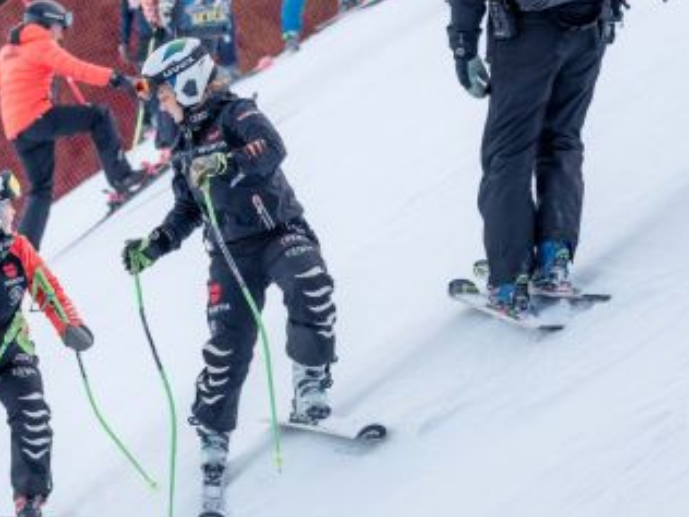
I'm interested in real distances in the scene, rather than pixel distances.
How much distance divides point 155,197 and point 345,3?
5.91 metres

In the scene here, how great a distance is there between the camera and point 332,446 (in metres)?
11.9

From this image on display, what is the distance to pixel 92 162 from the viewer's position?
3096cm

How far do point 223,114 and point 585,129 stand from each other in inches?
163

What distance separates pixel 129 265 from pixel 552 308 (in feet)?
5.52

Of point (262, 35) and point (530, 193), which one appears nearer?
point (530, 193)

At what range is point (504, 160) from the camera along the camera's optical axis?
431 inches

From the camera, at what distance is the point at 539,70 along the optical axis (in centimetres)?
1082

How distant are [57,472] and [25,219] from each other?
584 centimetres

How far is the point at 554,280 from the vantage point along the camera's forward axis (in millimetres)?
11496

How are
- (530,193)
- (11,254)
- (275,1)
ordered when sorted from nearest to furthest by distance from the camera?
(530,193)
(11,254)
(275,1)

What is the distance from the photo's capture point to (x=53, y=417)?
673 inches

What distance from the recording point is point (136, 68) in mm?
28601

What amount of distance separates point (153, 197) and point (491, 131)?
459 inches

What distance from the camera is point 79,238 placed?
2338 cm

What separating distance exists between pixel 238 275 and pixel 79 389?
6173mm

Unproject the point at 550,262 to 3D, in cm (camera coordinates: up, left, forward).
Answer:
(-2, -81, 1146)

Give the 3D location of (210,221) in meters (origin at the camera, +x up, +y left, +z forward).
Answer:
(0.15, 0.53, 11.52)

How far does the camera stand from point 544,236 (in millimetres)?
11398

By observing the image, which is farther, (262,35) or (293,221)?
(262,35)

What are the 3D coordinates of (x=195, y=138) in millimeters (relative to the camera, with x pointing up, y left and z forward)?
(478, 595, 11599)

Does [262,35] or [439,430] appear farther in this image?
[262,35]

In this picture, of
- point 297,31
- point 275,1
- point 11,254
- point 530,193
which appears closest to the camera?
point 530,193
